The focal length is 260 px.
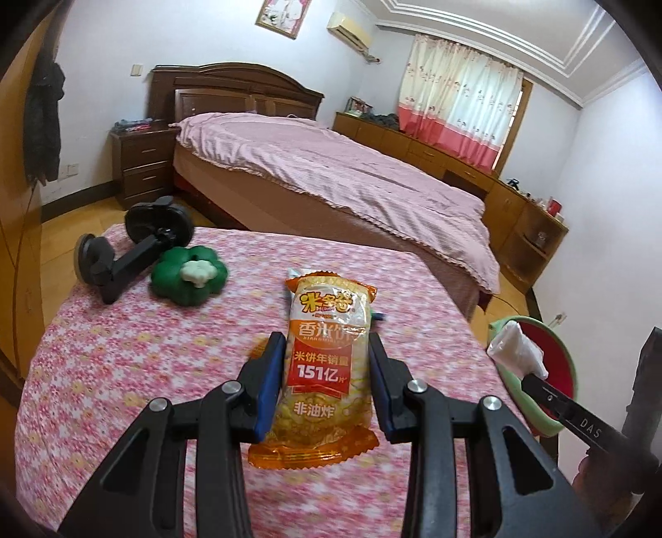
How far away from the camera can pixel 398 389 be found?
0.079 m

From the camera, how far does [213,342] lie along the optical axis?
22.1cm

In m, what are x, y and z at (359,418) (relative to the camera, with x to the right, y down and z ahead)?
(0.013, 0.061, 0.094)

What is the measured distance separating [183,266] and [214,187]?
3.855ft

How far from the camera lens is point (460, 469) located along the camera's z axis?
6.50 inches

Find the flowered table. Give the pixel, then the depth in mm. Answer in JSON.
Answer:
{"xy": [137, 364], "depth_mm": 170}

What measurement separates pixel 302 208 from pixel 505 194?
2.542 meters

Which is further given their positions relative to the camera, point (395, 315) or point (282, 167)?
point (282, 167)

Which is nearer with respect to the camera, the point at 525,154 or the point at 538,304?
the point at 538,304

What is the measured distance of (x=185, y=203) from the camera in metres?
1.481

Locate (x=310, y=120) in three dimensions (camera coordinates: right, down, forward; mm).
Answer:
(-199, -1698, 2448)

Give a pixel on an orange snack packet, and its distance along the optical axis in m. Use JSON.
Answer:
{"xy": [325, 368], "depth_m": 0.100}

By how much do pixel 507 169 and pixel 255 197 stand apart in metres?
3.140

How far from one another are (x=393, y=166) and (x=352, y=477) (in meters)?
1.965

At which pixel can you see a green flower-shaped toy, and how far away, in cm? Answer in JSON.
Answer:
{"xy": [169, 279], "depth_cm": 23.6}

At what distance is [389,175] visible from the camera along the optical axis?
1399mm

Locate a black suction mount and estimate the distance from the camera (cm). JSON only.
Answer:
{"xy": [138, 257], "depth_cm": 22.7}

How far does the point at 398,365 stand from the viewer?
0.093m

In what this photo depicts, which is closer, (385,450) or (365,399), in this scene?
(365,399)

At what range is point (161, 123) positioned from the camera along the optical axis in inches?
49.69

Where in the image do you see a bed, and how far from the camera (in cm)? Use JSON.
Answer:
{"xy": [331, 178], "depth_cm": 101.2}

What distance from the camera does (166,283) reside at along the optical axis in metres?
0.235
